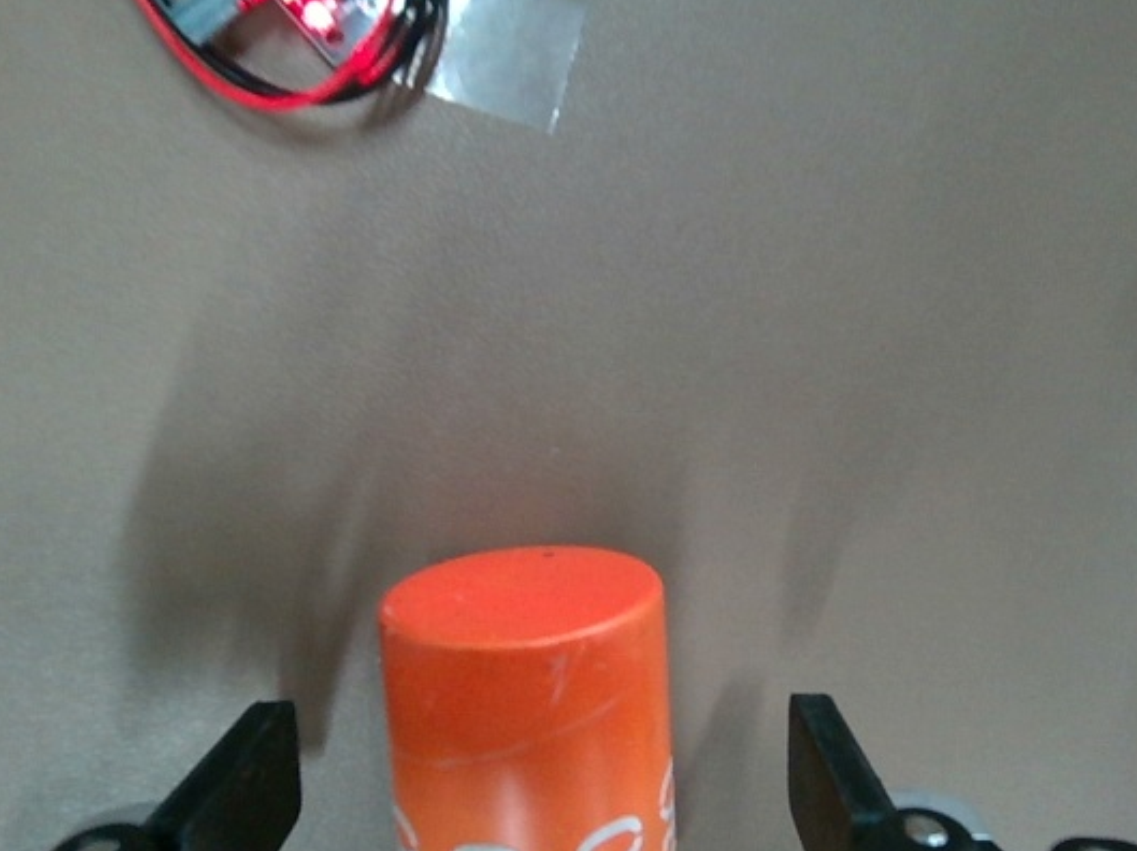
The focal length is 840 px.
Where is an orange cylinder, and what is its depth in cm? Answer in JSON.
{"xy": [523, 656], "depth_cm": 11.8}
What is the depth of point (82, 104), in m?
0.133
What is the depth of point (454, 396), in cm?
15.2
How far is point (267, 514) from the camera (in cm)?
14.7
